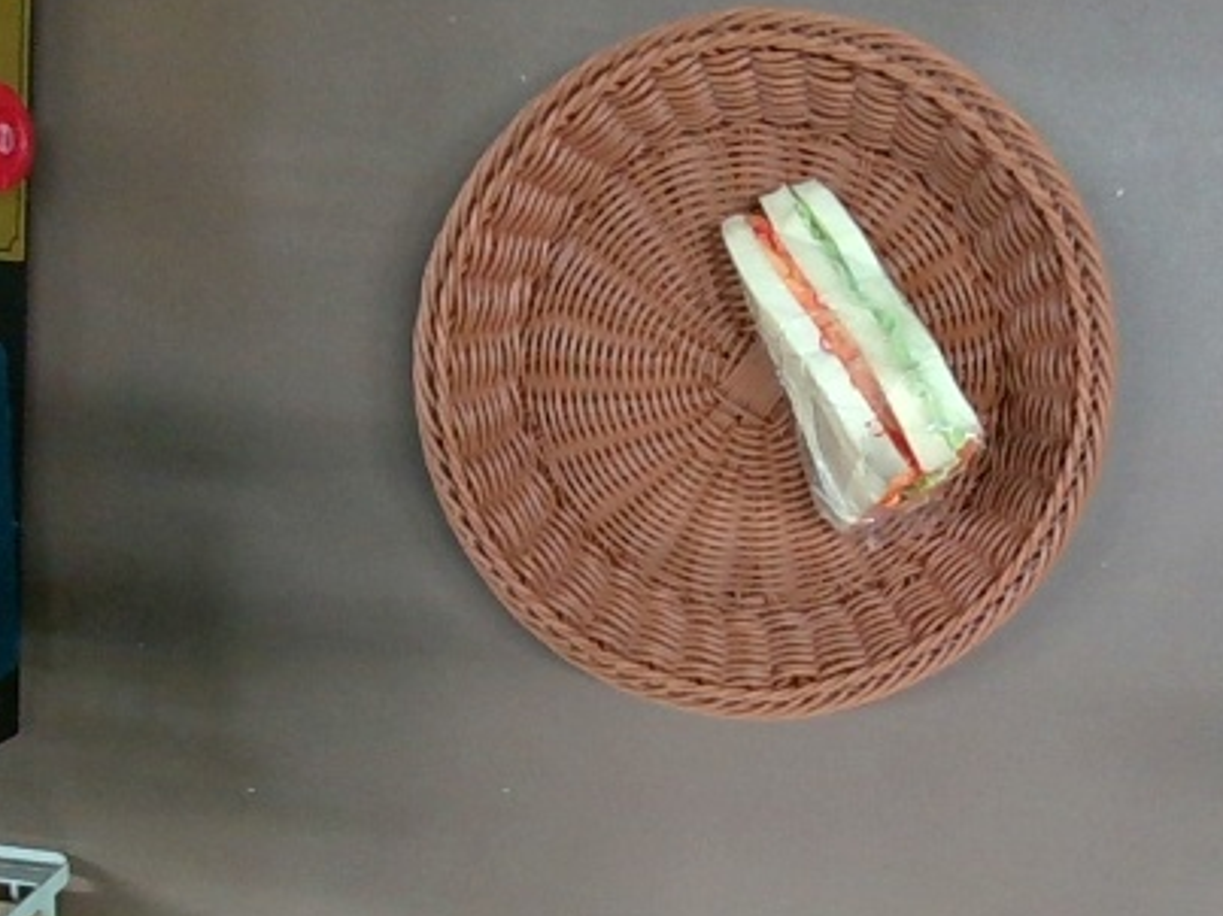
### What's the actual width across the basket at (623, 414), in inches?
11.4 inches

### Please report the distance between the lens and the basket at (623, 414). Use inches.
21.2 inches

